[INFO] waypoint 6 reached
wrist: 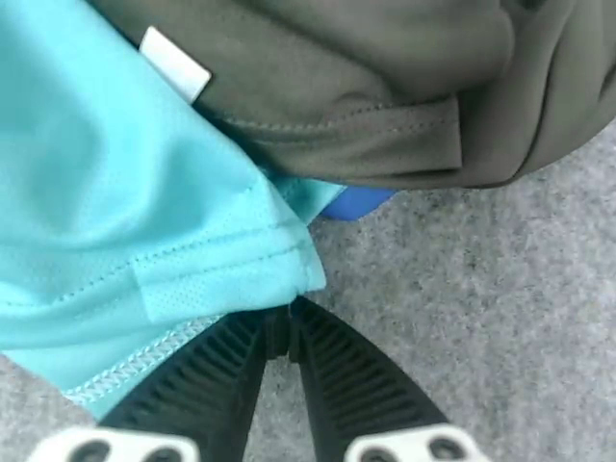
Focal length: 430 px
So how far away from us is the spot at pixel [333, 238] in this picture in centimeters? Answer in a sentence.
The depth of the spot at pixel [333, 238] is 13.7 cm.
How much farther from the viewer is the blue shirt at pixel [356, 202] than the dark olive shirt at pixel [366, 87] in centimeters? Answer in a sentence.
The depth of the blue shirt at pixel [356, 202] exceeds that of the dark olive shirt at pixel [366, 87] by 4.0 cm.
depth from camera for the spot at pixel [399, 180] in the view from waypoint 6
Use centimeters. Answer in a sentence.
The distance between the camera and the spot at pixel [399, 180] in the view from waypoint 6 comes out to 9.9 cm.
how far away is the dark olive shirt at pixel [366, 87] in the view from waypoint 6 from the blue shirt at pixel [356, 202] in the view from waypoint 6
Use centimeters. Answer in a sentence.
Measured point to point, the blue shirt at pixel [356, 202] in the view from waypoint 6 and the dark olive shirt at pixel [366, 87] in the view from waypoint 6 are 4.4 cm apart.
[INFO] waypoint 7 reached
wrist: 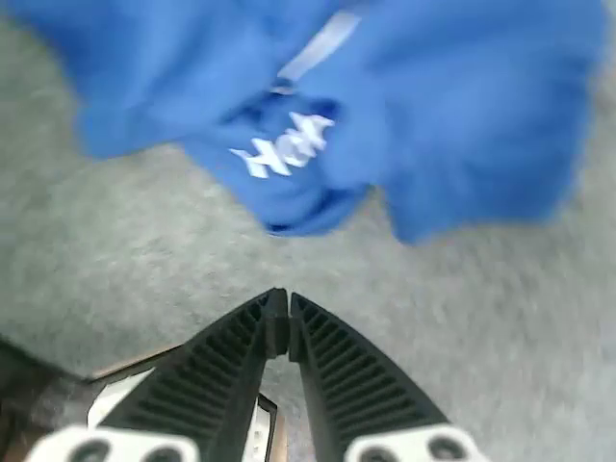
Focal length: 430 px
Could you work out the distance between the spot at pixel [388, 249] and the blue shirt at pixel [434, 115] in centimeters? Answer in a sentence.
The direct distance between the spot at pixel [388, 249] and the blue shirt at pixel [434, 115] works out to 7.4 cm.
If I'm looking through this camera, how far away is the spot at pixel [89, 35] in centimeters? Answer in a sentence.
The spot at pixel [89, 35] is at a depth of 19.9 cm.
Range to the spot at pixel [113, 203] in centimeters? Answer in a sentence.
The distance from the camera to the spot at pixel [113, 203] is 22.5 cm.
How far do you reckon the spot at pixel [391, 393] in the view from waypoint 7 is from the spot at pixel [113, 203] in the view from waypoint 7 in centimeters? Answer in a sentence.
distance from the spot at pixel [391, 393] in the view from waypoint 7 to the spot at pixel [113, 203] in the view from waypoint 7 is roughly 18.7 cm
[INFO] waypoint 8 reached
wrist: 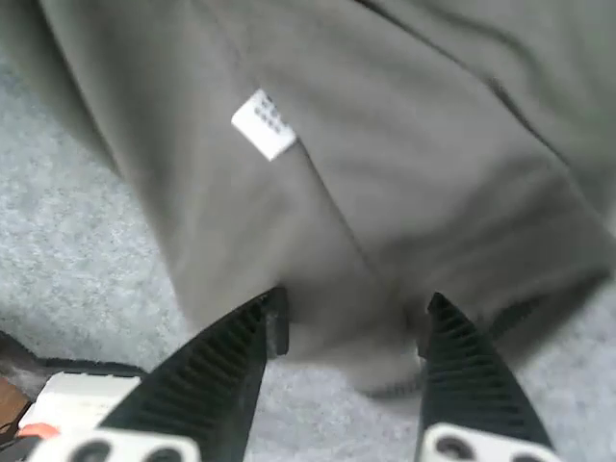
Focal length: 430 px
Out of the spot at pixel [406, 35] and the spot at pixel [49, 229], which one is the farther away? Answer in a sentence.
Between the spot at pixel [406, 35] and the spot at pixel [49, 229], the one lying at greater depth is the spot at pixel [49, 229].
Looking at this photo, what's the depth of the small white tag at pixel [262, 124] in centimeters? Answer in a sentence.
Seen from the camera, the small white tag at pixel [262, 124] lies at a depth of 14.4 cm.
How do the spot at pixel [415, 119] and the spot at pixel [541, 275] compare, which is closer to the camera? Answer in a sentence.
Between the spot at pixel [415, 119] and the spot at pixel [541, 275], the lens is nearest to the spot at pixel [415, 119].
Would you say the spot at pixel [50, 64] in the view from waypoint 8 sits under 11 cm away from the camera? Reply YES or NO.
NO
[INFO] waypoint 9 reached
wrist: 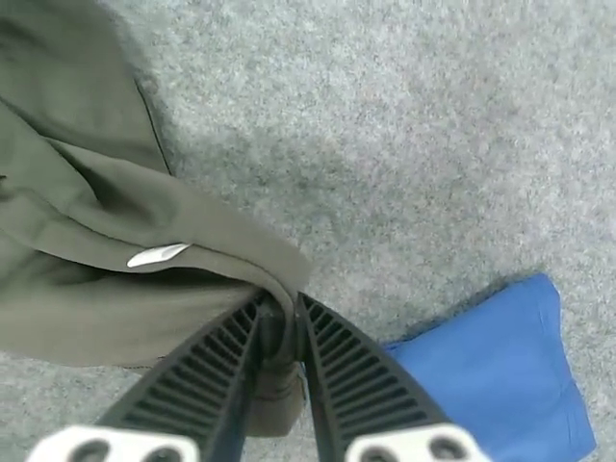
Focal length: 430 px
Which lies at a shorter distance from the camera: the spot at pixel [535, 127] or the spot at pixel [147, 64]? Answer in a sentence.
Weighing the spot at pixel [535, 127] against the spot at pixel [147, 64] for camera distance, the nearer is the spot at pixel [147, 64].
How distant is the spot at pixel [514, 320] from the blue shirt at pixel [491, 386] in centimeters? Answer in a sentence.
Taking depth into account, the blue shirt at pixel [491, 386] and the spot at pixel [514, 320] are 4.7 cm apart.
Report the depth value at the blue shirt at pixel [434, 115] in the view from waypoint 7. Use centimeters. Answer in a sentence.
Looking through the camera, the blue shirt at pixel [434, 115] in the view from waypoint 7 is about 20.9 cm away.
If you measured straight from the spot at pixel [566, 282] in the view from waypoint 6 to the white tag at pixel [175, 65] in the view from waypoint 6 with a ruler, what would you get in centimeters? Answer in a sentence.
The white tag at pixel [175, 65] in the view from waypoint 6 lies at a distance from the spot at pixel [566, 282] in the view from waypoint 6 of about 13.2 cm.
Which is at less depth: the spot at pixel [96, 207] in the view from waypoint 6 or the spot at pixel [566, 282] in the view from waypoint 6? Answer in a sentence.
Between the spot at pixel [96, 207] in the view from waypoint 6 and the spot at pixel [566, 282] in the view from waypoint 6, the one closer to the camera is the spot at pixel [96, 207] in the view from waypoint 6.
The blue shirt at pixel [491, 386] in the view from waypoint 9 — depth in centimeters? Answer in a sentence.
Seen from the camera, the blue shirt at pixel [491, 386] in the view from waypoint 9 lies at a depth of 29.3 cm.
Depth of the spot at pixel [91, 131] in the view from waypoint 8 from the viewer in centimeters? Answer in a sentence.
The distance between the camera and the spot at pixel [91, 131] in the view from waypoint 8 comes out to 15.5 cm.
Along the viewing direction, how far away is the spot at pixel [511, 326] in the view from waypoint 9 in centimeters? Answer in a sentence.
The camera is separated from the spot at pixel [511, 326] in the view from waypoint 9 by 29.2 cm.
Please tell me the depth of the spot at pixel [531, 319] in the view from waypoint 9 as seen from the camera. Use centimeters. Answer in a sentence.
Measured from the camera, the spot at pixel [531, 319] in the view from waypoint 9 is 29.5 cm away.
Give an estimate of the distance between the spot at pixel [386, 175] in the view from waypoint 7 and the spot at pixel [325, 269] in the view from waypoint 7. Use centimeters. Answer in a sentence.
The spot at pixel [386, 175] in the view from waypoint 7 and the spot at pixel [325, 269] in the view from waypoint 7 are 6.1 cm apart.
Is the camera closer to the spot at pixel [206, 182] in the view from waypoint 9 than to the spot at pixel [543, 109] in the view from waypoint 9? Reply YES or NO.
YES
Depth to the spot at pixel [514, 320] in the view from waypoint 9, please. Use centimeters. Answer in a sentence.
The camera sees the spot at pixel [514, 320] in the view from waypoint 9 at a depth of 29.2 cm.
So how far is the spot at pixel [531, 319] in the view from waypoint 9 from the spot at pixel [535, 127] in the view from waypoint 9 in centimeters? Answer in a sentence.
The distance of the spot at pixel [531, 319] in the view from waypoint 9 from the spot at pixel [535, 127] in the view from waypoint 9 is about 13.2 cm.
